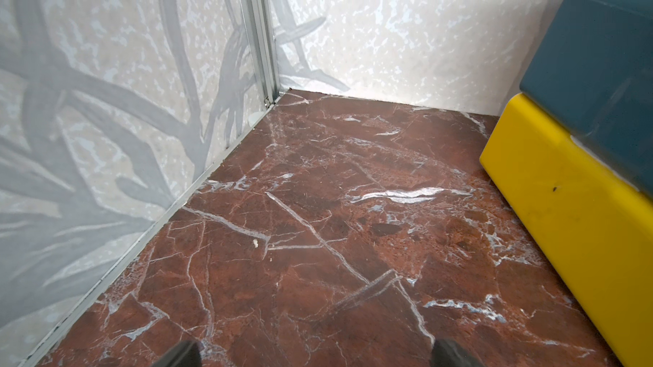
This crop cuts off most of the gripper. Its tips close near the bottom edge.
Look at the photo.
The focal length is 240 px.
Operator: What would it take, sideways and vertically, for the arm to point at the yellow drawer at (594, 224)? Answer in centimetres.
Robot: Right by 18.2 cm, then up by 1.2 cm.
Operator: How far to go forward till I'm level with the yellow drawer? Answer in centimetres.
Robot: Approx. 7.6 cm.
